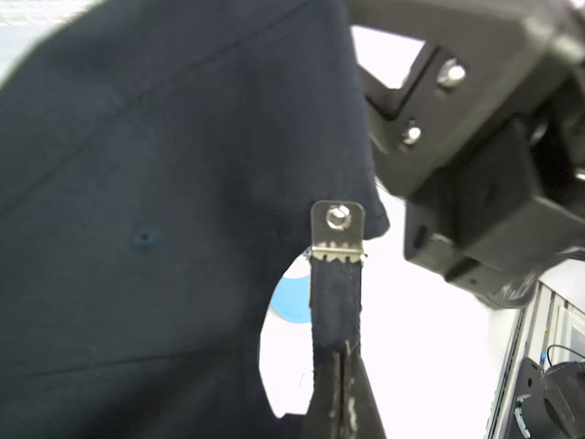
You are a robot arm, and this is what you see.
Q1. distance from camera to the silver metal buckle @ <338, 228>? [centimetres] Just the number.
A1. 8.8

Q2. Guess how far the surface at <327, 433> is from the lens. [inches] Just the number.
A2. 2.6

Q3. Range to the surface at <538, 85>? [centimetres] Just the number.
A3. 6.9

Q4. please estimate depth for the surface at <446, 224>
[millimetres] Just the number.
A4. 90

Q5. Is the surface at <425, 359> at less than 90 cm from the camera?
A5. Yes.

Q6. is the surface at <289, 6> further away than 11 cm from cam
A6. No.

